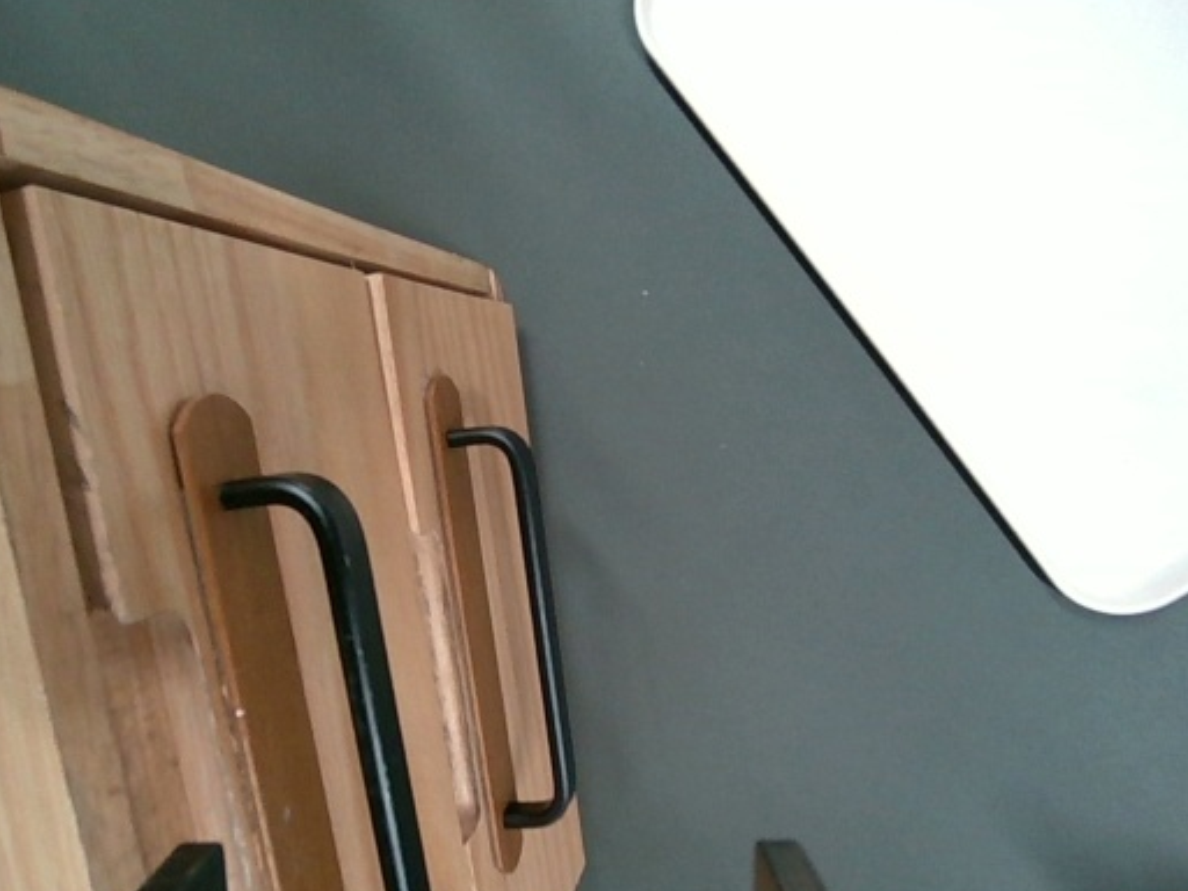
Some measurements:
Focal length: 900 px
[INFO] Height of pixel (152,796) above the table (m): 0.317
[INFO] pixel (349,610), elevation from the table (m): 0.278
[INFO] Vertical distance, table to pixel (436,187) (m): 0.000
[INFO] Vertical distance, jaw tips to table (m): 0.333
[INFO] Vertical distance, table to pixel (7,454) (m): 0.333
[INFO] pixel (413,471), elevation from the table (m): 0.162
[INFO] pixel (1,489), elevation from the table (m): 0.336
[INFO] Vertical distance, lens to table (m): 0.465
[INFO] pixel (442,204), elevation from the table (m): 0.000
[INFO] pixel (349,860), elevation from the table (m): 0.259
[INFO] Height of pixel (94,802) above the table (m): 0.332
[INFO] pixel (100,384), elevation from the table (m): 0.309
